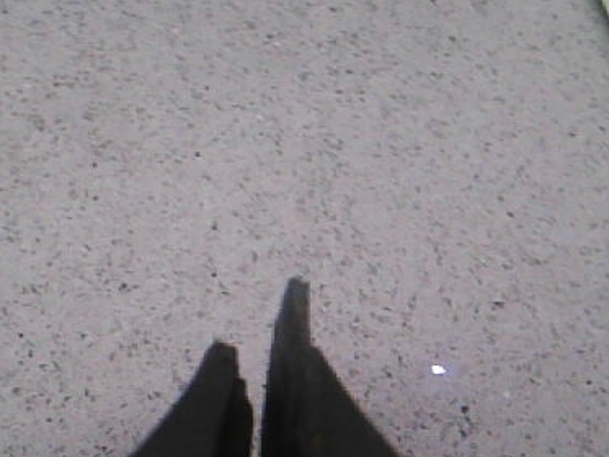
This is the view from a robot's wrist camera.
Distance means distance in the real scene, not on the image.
The straight-line distance between the spot at <22, 281> and the spot at <487, 188> is 180 mm.
The straight-line distance between the spot at <18, 227> and the spot at <562, 377> is 205 mm.
The straight-line distance between the spot at <498, 288> and the spot at <85, 175> is 163 mm.
